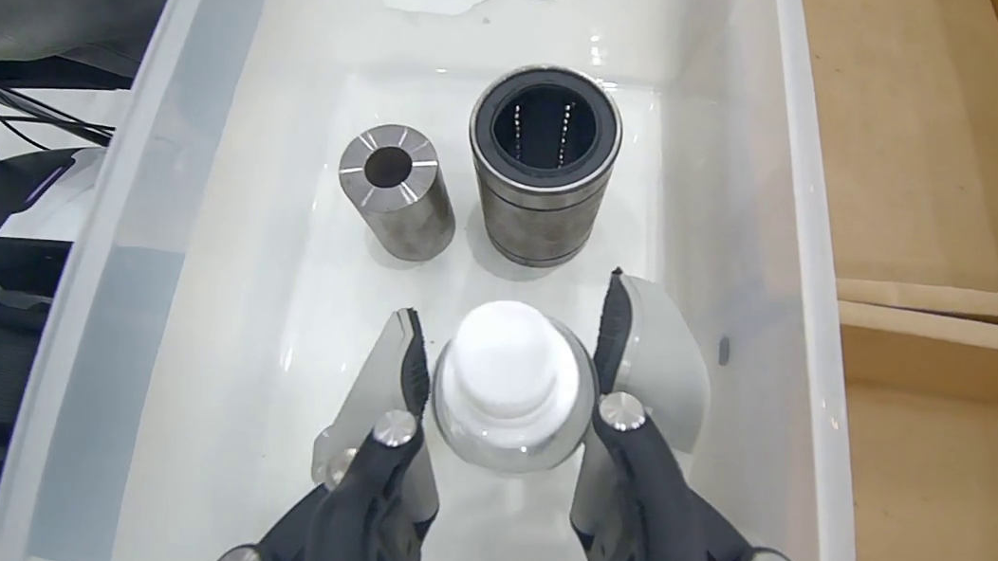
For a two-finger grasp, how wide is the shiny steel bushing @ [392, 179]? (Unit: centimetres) 3.4 centimetres
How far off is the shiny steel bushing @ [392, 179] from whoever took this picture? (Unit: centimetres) 18.2 centimetres
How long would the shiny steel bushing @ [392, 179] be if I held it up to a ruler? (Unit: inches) 2.3 inches
